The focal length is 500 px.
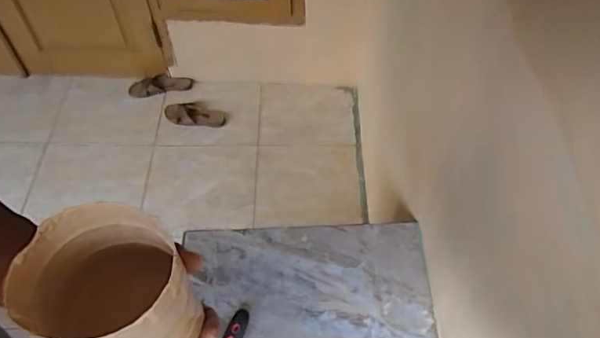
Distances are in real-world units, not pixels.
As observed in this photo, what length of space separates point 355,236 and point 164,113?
3.615ft

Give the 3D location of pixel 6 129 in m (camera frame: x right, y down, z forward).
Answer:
(-1.008, -0.138, 1.815)

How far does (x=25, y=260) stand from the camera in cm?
29.6

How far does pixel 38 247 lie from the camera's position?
30.5 cm

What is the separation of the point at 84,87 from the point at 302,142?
83.2cm

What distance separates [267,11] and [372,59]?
422 millimetres

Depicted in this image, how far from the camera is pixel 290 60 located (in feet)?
6.227

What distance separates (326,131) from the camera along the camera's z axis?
1830 mm

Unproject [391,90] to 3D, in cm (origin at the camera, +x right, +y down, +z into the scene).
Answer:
(35.0, -29.6, 186.4)

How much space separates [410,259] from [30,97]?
1.553 meters

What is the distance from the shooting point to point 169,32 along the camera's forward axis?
176.7 centimetres

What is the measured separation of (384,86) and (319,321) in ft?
3.838

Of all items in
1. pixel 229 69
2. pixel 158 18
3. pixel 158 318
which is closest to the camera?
pixel 158 318

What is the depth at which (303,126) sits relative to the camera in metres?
1.840

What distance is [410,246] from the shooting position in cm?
101.5

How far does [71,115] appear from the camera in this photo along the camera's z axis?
6.081 feet

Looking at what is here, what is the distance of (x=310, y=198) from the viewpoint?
1735mm

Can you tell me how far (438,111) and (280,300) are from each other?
3.433ft

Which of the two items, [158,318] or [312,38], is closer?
[158,318]

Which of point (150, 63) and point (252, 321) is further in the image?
point (150, 63)

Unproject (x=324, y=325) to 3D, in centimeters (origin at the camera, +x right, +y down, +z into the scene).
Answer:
(4.6, 28.8, 91.9)

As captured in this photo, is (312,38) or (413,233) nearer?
(413,233)

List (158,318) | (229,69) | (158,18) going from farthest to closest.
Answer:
(229,69) > (158,18) > (158,318)
